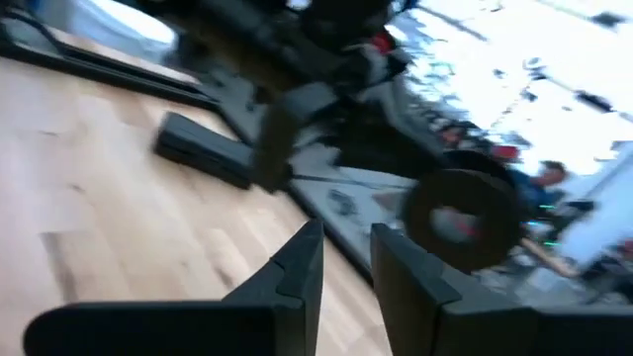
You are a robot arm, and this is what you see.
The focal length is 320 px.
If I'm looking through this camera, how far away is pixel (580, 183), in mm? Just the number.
2677
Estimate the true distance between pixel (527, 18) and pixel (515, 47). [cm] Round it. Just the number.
26
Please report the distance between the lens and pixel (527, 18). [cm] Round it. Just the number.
290
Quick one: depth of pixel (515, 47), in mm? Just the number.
3000
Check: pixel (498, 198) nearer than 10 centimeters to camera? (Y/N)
N
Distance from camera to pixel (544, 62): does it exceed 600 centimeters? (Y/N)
N
